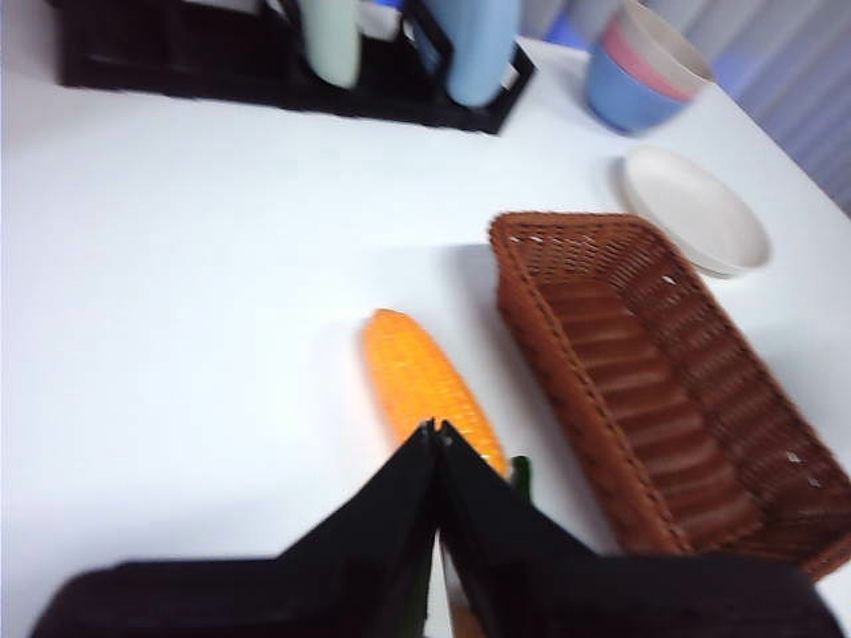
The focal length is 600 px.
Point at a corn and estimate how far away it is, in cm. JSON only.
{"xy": [428, 388], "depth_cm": 33.4}
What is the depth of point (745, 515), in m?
0.418
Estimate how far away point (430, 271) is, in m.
0.469
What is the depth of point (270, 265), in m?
0.408
